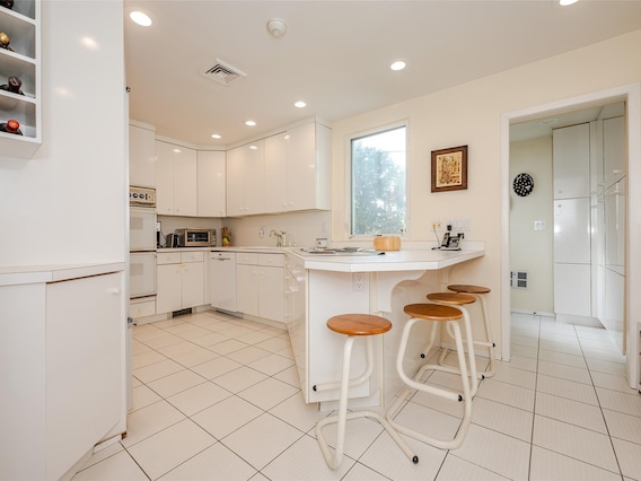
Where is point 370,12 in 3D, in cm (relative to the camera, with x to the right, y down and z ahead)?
(33, -148, 184)

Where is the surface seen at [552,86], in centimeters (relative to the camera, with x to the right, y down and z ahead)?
(189, -125, 230)

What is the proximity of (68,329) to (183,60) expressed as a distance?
218cm

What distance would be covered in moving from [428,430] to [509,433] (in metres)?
0.43

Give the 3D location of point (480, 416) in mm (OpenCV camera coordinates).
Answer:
(951, 1046, 1681)

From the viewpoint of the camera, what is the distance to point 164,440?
1.50 meters

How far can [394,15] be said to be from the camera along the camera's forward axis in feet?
6.12

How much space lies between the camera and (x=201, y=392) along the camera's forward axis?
199cm

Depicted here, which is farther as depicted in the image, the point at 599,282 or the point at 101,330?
the point at 599,282

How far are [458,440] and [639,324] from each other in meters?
1.66

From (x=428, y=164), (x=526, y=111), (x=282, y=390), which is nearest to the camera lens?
(x=282, y=390)

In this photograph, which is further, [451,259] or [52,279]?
[451,259]

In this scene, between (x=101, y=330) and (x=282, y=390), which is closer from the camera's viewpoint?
(x=101, y=330)

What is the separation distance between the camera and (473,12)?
1.85 meters

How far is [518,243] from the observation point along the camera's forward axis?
403 cm

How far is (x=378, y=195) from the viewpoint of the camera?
11.1 feet

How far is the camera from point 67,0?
134 cm

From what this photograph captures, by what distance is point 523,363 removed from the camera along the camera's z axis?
2401 millimetres

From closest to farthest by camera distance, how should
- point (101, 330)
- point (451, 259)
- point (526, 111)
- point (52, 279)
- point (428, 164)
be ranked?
point (52, 279) → point (101, 330) → point (451, 259) → point (526, 111) → point (428, 164)

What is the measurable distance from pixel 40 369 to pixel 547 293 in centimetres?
495

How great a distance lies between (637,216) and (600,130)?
1946 millimetres

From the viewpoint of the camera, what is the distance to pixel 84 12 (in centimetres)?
140

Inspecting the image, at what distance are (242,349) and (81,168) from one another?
2010 mm
